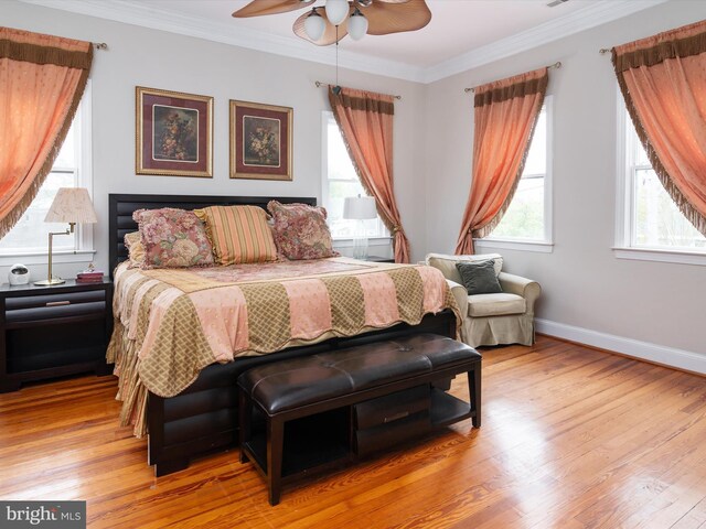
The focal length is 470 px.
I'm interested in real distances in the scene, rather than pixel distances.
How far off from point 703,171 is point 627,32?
53.4 inches

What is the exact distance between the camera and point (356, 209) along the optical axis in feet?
15.6

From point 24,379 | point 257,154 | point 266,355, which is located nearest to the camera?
point 266,355

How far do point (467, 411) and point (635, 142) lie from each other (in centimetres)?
285

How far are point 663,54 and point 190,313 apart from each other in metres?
3.87

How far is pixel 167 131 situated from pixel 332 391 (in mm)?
3184

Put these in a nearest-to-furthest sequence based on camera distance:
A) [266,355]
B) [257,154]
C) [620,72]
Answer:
[266,355] → [620,72] → [257,154]

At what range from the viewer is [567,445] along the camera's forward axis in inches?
97.4

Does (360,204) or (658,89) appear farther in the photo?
(360,204)

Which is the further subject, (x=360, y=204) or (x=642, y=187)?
(x=360, y=204)

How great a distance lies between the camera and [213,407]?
2301 millimetres

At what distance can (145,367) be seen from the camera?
2.09 m

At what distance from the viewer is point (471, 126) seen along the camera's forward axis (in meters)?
5.33

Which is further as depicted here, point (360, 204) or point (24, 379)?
point (360, 204)

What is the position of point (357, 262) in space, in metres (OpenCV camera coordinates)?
(0.04, -0.01, 3.67)

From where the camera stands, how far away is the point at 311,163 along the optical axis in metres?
5.06

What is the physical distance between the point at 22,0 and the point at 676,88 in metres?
5.00

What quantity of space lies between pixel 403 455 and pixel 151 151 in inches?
132

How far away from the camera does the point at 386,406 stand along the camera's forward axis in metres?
2.28

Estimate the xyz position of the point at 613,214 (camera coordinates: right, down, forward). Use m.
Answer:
(2.25, -0.43, 4.05)

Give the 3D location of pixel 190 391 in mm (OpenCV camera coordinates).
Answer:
(-769, 602, 2217)

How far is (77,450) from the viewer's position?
241cm

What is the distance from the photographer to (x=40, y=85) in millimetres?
3604
